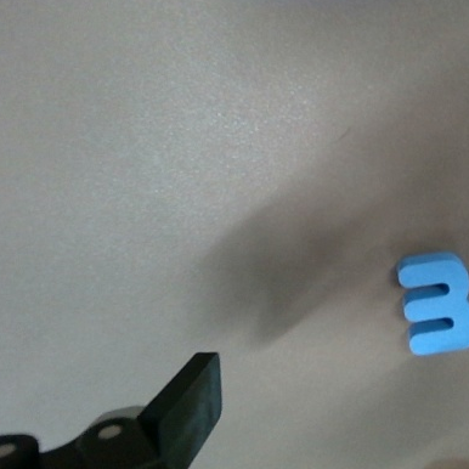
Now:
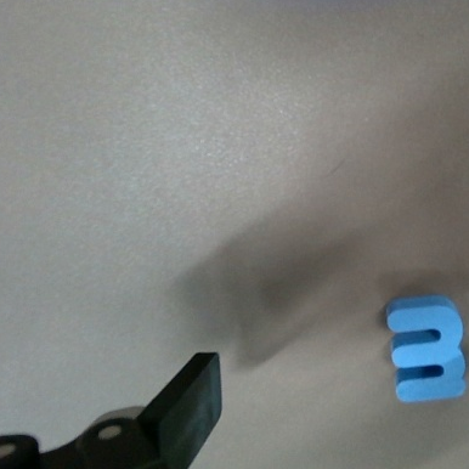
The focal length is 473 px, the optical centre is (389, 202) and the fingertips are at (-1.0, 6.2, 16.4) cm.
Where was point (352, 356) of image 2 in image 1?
[367, 314]
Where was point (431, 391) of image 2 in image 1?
[443, 344]
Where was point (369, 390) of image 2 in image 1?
[385, 346]
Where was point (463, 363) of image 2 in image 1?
out of view
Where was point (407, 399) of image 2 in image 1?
[420, 352]
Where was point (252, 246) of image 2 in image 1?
[268, 211]
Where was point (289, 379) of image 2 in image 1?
[308, 340]
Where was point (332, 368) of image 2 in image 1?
[348, 327]
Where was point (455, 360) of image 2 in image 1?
[463, 312]
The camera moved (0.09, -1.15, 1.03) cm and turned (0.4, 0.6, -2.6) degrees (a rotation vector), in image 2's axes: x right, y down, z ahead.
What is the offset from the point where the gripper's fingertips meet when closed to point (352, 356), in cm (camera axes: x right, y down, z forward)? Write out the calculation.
Match in image 1: (367, 314)
Lens distortion: small
With the camera's turn undone = (367, 314) rotated by (-0.4, -0.6, 2.6) degrees = (357, 316)
Parallax in y = 316 − 356 = -40 px
Pixels from centre = 316 − 202 = 114 px
Depth = (focal length × move down − pixels from centre × move ahead) ÷ parallax = (473 × (-1.15) − 114 × 1.03) ÷ (-40) = (-543.95 − 117.42) ÷ (-40) = -661.37 ÷ (-40) = 16.5 cm
Right of the camera = (x − centre x) × depth ÷ focal length = (352 − 389) × 16.5 ÷ 473 = -1.3 cm
Down from the camera = (y − centre y) × depth ÷ focal length = (356 − 202) × 16.5 ÷ 473 = 5.4 cm
From the fingertips = (right, down, depth) − fingertips = (-1.3, 5.4, 16.5) − (-1.0, 6.2, 16.4) = (-0.3, -0.8, 0.1) cm
Would closing now pinch that exact spot? yes
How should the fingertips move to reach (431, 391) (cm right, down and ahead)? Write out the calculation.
Match in image 1: (443, 344)
Lens distortion: small
With the camera's turn undone = (443, 344) rotated by (-0.4, -0.6, 2.6) degrees = (432, 350)
Parallax in y = 350 − 391 = -41 px
Pixels from centre = 350 − 202 = 148 px
Depth = (focal length × move down − pixels from centre × move ahead) ÷ parallax = (473 × (-1.15) − 148 × 1.03) ÷ (-41) = (-543.95 − 152.44) ÷ (-41) = -696.39 ÷ (-41) = 17.0 cm
Right of the camera = (x − centre x) × depth ÷ focal length = (431 − 389) × 17.0 ÷ 473 = 1.5 cm
Down from the camera = (y − centre y) × depth ÷ focal length = (391 − 202) × 17.0 ÷ 473 = 6.8 cm
From the fingertips = (right, down, depth) − fingertips = (1.5, 6.8, 17.0) − (-1.0, 6.2, 16.4) = (2.5, 0.6, 0.6) cm
Would closing now pinch that exact spot? maybe
